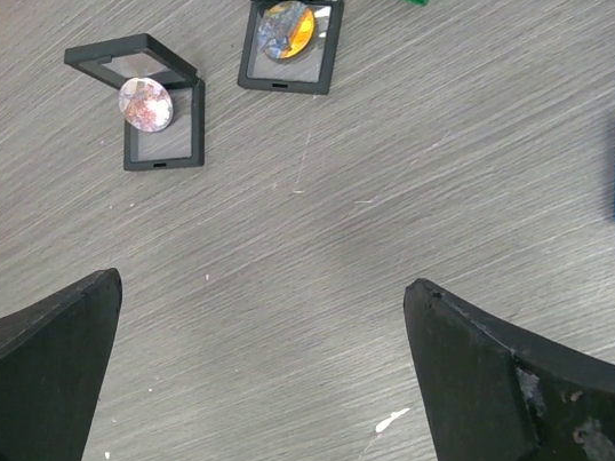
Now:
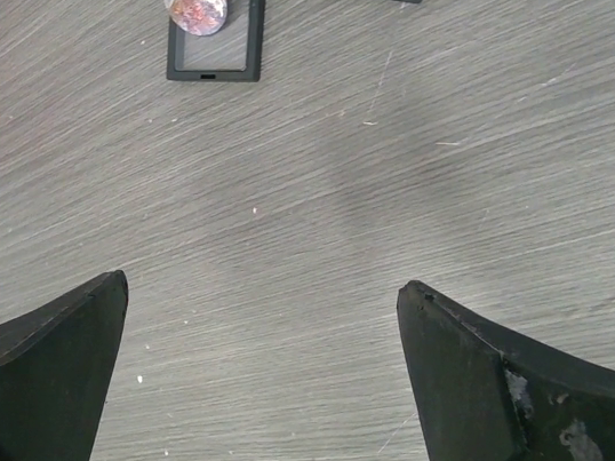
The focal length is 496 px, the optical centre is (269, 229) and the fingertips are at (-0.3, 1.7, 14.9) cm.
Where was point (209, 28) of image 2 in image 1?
[159, 125]
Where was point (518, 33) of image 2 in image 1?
[404, 111]
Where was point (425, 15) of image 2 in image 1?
[332, 103]
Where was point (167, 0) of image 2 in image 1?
[122, 105]
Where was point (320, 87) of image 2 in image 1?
[255, 166]
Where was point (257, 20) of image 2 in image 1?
[199, 116]
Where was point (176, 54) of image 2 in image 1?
[131, 149]
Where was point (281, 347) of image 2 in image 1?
[241, 401]
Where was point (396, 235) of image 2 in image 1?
[330, 283]
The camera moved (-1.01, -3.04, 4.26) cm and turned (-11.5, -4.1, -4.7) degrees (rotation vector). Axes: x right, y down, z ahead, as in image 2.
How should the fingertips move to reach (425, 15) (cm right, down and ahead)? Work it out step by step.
In image 1: (332, 103)
Lens distortion: small
Corrected for the turn = (332, 103) rotated by (11.5, 4.1, 4.7) degrees = (390, -5)
Disparity in x = 390 − 425 = -35 px
Pixels from centre = 390 − 269 = 121 px
Depth = (focal length × move right − pixels from centre × move ahead) ÷ disparity = (496 × (-1.01) − 121 × 4.26) ÷ (-35) = (-500.96 − 515.46) ÷ (-35) = -1016.42 ÷ (-35) = 29.0 cm
Right of the camera ≈ 9.3 cm
Down from the camera ≈ -12.7 cm
From the fingertips = (right, down, depth) − fingertips = (9.3, -12.7, 29.0) − (-0.3, 1.7, 14.9) = (9.6, -14.4, 14.1) cm
Between the fingers? no
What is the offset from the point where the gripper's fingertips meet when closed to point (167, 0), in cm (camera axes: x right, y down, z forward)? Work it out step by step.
In image 1: (122, 105)
Lens distortion: small, but the point shifts too little to triangulate reliably
Depth ≈ 32.1 cm
Right of the camera = (x − centre x) × depth ÷ focal length = (167 − 269) × 32.1 ÷ 496 = -6.6 cm
Down from the camera = (y − centre y) × depth ÷ focal length = (0 − 229) × 32.1 ÷ 496 = -14.8 cm
From the fingertips = (right, down, depth) − fingertips = (-6.6, -14.8, 32.1) − (-0.3, 1.7, 14.9) = (-6.3, -16.5, 17.2) cm
Between the fingers? no
